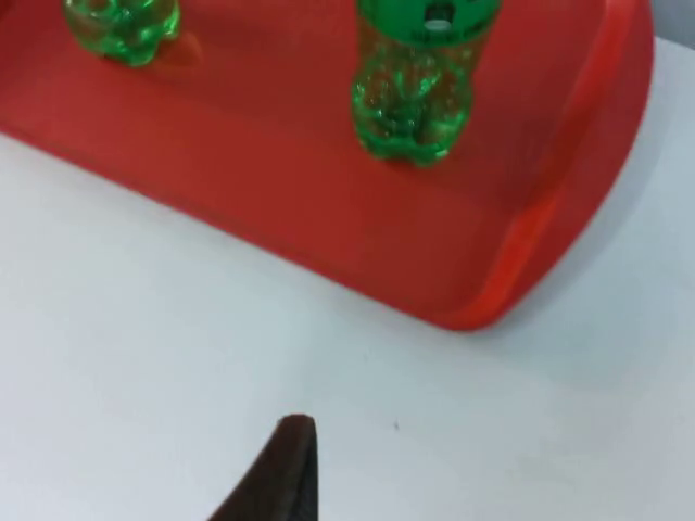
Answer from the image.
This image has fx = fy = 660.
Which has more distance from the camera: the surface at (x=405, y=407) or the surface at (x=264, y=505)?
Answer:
The surface at (x=405, y=407)
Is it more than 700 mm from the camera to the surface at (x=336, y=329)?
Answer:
No
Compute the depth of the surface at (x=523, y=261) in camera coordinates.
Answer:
320 mm
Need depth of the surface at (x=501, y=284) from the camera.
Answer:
319 mm
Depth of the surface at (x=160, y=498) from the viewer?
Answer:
293 mm
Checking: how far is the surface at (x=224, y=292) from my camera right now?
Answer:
329 mm
